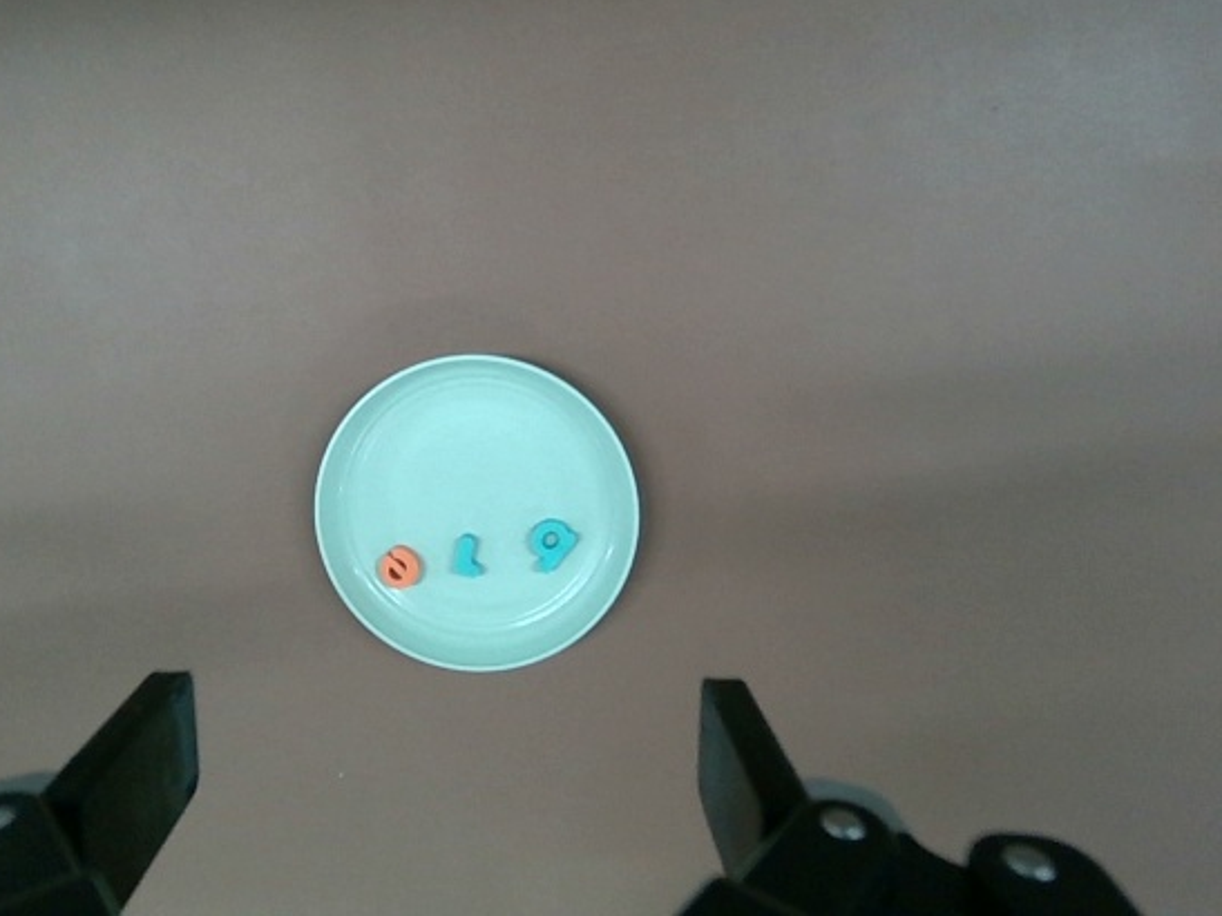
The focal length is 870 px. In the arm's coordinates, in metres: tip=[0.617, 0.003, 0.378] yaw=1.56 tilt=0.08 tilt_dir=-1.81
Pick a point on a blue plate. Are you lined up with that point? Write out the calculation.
Blue plate: pixel (474, 503)
Where the gripper would land: (537, 420)
Gap right in the picture ≈ -0.040 m
Gap up in the picture ≈ -0.053 m
Picture right, in the arm's axes = (cos(yaw), sin(yaw)) = (cos(1.56), sin(1.56)) = (0.011, 1.000)
Picture up, in the arm's axes = (-sin(yaw), cos(yaw)) = (-1.000, 0.011)
Move = gap right × picture right + gap up × picture up = -0.040 × (0.011, 1.000) + (-0.053) × (-1.000, 0.011) = (0.053, -0.041) m
New position = tip + move = (0.617, 0.003) + (0.053, -0.041) = (0.670, -0.038) m
Length of the move = √(0.053² + (-0.041)²) = 0.067 m
Lined up (within 0.02 m)? 0.067 ≥ 0.02, so no
